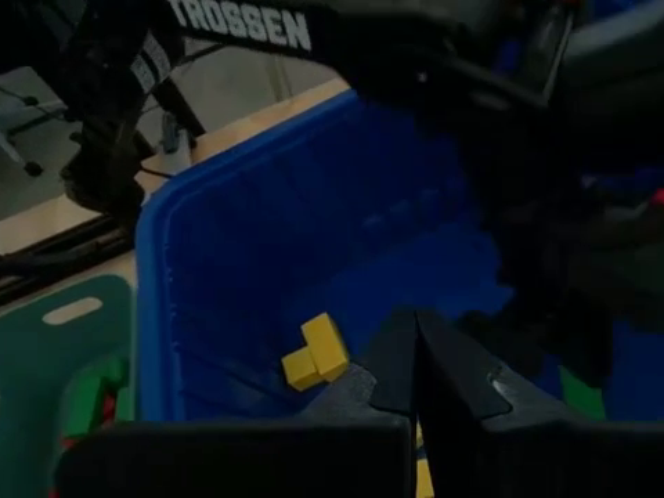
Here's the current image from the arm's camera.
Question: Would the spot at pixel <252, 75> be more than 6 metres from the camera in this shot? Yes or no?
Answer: No

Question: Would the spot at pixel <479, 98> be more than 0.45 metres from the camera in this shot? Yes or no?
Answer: No

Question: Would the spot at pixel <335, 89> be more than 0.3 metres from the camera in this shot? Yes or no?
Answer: Yes

